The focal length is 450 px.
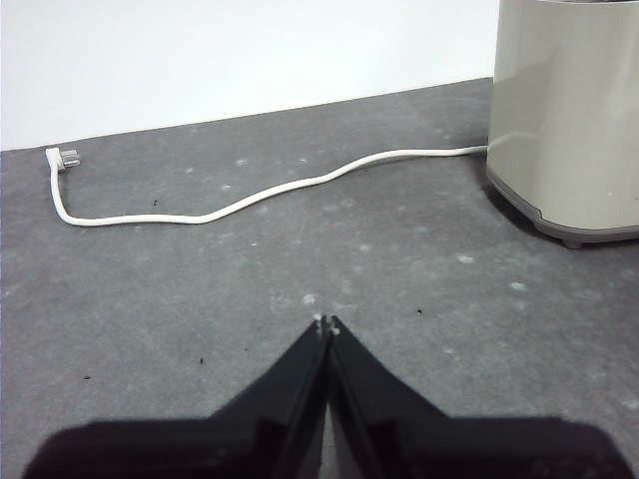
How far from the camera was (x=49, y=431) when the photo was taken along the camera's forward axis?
26.0 centimetres

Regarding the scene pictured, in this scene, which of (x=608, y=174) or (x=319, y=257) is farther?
(x=319, y=257)

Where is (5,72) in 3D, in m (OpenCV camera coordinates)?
(-0.465, -0.243, 0.654)

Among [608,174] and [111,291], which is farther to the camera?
[111,291]

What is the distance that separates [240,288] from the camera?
350mm

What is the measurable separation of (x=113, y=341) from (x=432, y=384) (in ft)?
0.710

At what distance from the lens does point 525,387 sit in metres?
0.247

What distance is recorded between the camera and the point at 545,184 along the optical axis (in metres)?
0.327

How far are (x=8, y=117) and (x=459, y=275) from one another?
71.2 cm

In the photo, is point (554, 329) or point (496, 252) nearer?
point (554, 329)

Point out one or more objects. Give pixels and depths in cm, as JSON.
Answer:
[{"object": "toaster", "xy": [569, 120], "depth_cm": 29.6}, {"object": "plug", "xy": [61, 157], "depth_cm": 61.3}]

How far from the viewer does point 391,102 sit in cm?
71.5

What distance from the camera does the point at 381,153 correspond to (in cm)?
51.8

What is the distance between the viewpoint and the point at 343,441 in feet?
0.322

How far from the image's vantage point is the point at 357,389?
8.9 centimetres

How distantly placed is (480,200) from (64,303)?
0.367 metres

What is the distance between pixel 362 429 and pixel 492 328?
232 millimetres

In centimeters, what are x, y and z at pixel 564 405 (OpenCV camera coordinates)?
(12.3, 8.6, 23.6)
